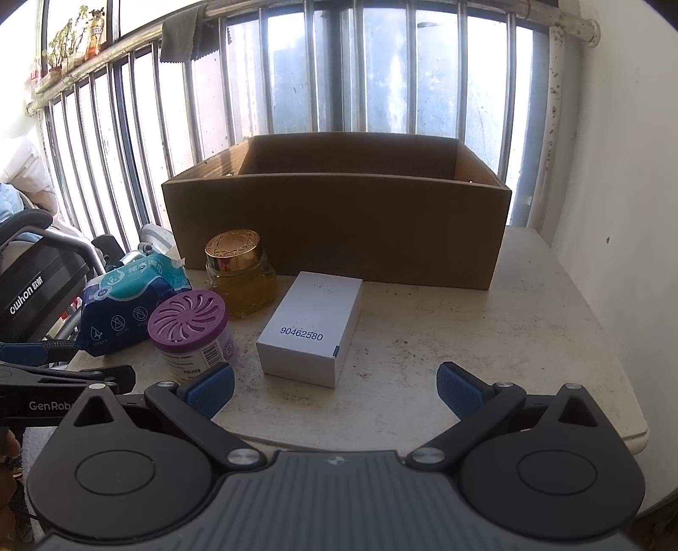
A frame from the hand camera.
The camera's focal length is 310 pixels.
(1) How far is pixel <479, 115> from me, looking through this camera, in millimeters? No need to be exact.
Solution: 610 mm
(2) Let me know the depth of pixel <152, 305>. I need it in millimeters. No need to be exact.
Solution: 260 mm
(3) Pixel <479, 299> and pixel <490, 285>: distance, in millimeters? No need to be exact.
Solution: 34 mm
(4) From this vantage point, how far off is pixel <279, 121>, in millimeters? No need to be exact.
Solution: 733 mm
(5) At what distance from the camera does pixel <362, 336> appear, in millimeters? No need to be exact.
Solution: 278 mm
